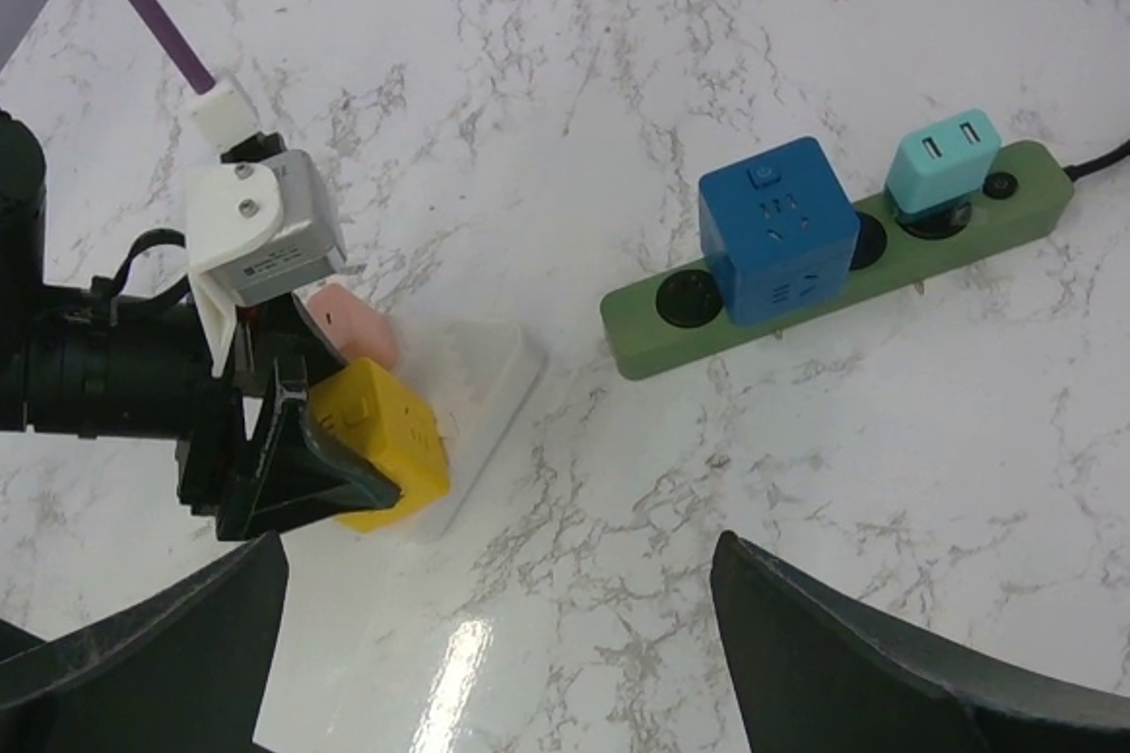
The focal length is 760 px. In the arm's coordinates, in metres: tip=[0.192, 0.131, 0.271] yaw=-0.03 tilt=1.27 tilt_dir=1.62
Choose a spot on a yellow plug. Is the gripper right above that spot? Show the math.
Yellow plug: pixel (381, 420)
Spot straight below the gripper: (638, 680)
Gap right in the image ≈ -0.099 m
Gap up in the image ≈ 0.110 m
Image right, in the arm's axes = (cos(yaw), sin(yaw)) = (cos(-0.03), sin(-0.03)) = (1.000, -0.030)
Image up, in the arm's axes = (-sin(yaw), cos(yaw)) = (0.030, 1.000)
Move = gap right × image right + gap up × image up = -0.099 × (1.000, -0.030) + 0.110 × (0.030, 1.000) = (-0.096, 0.113) m
Goal = tip + move = (0.192, 0.131) + (-0.096, 0.113) = (0.096, 0.244) m
Length of the move = √((-0.096)² + 0.113²) = 0.148 m
Lined up (within 0.02 m)? 0.148 ≥ 0.02, so no
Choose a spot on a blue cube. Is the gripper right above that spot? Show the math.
Blue cube: pixel (777, 220)
Spot straight below the gripper: (638, 680)
Gap right in the image ≈ 0.089 m
Gap up in the image ≈ 0.195 m
Image right, in the arm's axes = (cos(yaw), sin(yaw)) = (cos(-0.03), sin(-0.03)) = (1.000, -0.030)
Image up, in the arm's axes = (-sin(yaw), cos(yaw)) = (0.030, 1.000)
Move = gap right × image right + gap up × image up = 0.089 × (1.000, -0.030) + 0.195 × (0.030, 1.000) = (0.095, 0.192) m
Goal = tip + move = (0.192, 0.131) + (0.095, 0.192) = (0.287, 0.323) m
Length of the move = √(0.095² + 0.192²) = 0.214 m
Lined up (within 0.02 m)? 0.214 ≥ 0.02, so no
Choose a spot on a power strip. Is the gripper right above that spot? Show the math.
Power strip: pixel (1028, 191)
Spot straight below the gripper: (638, 680)
Gap right in the image ≈ 0.223 m
Gap up in the image ≈ 0.233 m
Image right, in the arm's axes = (cos(yaw), sin(yaw)) = (cos(-0.03), sin(-0.03)) = (1.000, -0.030)
Image up, in the arm's axes = (-sin(yaw), cos(yaw)) = (0.030, 1.000)
Move = gap right × image right + gap up × image up = 0.223 × (1.000, -0.030) + 0.233 × (0.030, 1.000) = (0.230, 0.226) m
Goal = tip + move = (0.192, 0.131) + (0.230, 0.226) = (0.422, 0.357) m
Length of the move = √(0.230² + 0.226²) = 0.322 m
Lined up (within 0.02 m)? 0.322 ≥ 0.02, so no
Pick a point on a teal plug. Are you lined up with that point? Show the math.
Teal plug: pixel (942, 162)
Spot straight below the gripper: (638, 680)
Gap right in the image ≈ 0.169 m
Gap up in the image ≈ 0.222 m
Image right, in the arm's axes = (cos(yaw), sin(yaw)) = (cos(-0.03), sin(-0.03)) = (1.000, -0.030)
Image up, in the arm's axes = (-sin(yaw), cos(yaw)) = (0.030, 1.000)
Move = gap right × image right + gap up × image up = 0.169 × (1.000, -0.030) + 0.222 × (0.030, 1.000) = (0.176, 0.217) m
Goal = tip + move = (0.192, 0.131) + (0.176, 0.217) = (0.368, 0.348) m
Length of the move = √(0.176² + 0.217²) = 0.279 m
Lined up (within 0.02 m)? 0.279 ≥ 0.02, so no
